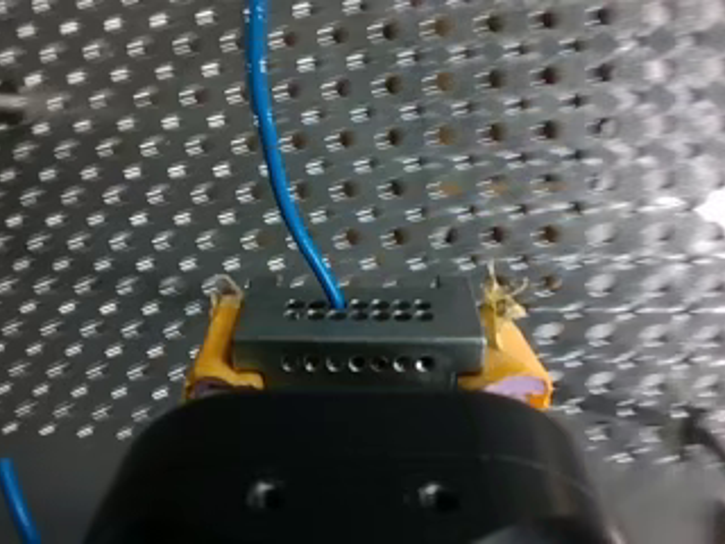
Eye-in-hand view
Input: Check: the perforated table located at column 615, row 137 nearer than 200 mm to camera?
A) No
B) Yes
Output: A
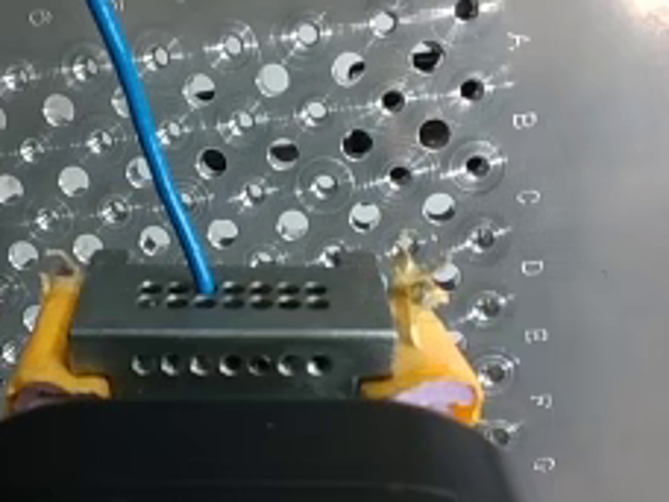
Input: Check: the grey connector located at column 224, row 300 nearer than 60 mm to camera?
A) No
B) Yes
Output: A
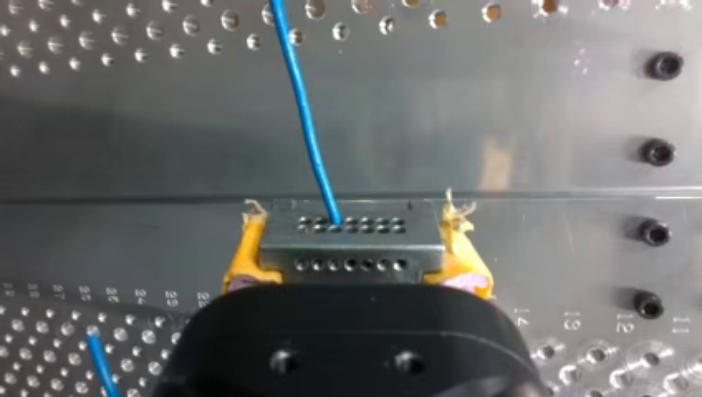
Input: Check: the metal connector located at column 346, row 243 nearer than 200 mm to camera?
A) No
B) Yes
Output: B
